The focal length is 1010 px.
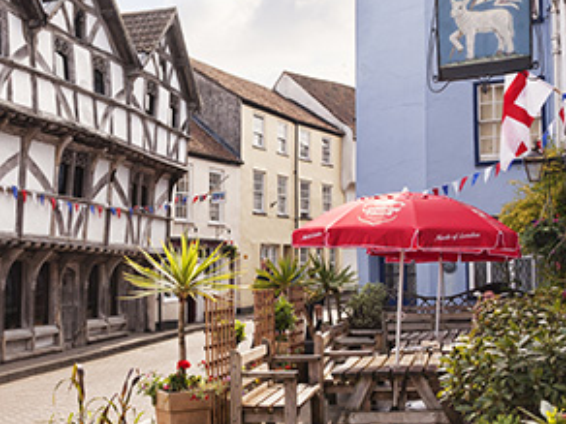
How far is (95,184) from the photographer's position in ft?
86.5

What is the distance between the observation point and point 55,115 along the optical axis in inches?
903

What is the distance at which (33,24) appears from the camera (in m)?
22.1

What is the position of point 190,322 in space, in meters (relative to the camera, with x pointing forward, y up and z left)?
(34.64, -3.79, 3.17)

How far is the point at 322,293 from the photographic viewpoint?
2045 cm

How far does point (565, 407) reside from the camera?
257 inches

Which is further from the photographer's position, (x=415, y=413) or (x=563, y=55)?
(x=563, y=55)

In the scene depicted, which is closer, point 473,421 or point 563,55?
point 473,421

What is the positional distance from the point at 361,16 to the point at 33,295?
10154mm

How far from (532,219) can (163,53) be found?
1742cm

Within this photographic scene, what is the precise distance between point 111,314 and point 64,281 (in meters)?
3.82

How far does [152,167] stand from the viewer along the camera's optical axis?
1204 inches

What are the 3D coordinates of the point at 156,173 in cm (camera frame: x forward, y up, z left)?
(3112, 120, 394)

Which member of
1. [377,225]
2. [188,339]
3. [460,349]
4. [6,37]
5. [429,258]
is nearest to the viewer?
[460,349]

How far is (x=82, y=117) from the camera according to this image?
24531mm

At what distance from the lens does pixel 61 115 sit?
2328 centimetres

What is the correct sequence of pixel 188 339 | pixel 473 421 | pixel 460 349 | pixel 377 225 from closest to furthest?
pixel 460 349, pixel 473 421, pixel 377 225, pixel 188 339

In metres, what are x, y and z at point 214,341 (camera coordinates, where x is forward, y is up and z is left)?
(10.67, -1.37, 0.73)

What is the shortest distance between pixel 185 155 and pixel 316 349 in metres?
22.0

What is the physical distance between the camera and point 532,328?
23.8 ft

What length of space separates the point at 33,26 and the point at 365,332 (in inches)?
419

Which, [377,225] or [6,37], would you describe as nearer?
[377,225]

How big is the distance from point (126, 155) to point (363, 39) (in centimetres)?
775
